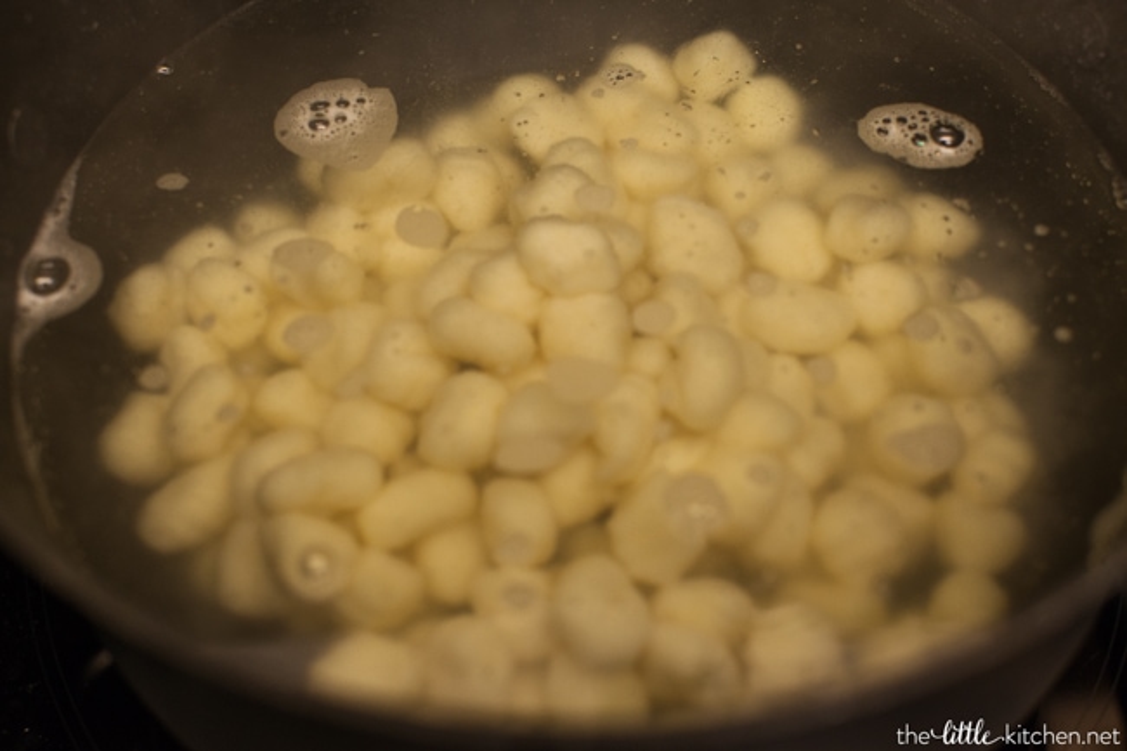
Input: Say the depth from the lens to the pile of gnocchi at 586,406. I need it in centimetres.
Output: The depth is 31.6 cm.
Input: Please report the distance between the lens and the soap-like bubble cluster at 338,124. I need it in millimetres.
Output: Depth: 387 mm.
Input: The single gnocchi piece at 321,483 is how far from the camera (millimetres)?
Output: It's roughly 302 mm from the lens.
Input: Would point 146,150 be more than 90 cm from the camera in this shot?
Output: no
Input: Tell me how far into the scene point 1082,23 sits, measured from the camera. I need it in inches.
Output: I'd estimate 15.7 in.
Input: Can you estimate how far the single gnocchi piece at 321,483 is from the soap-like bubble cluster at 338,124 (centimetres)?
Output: About 12.0 cm apart.
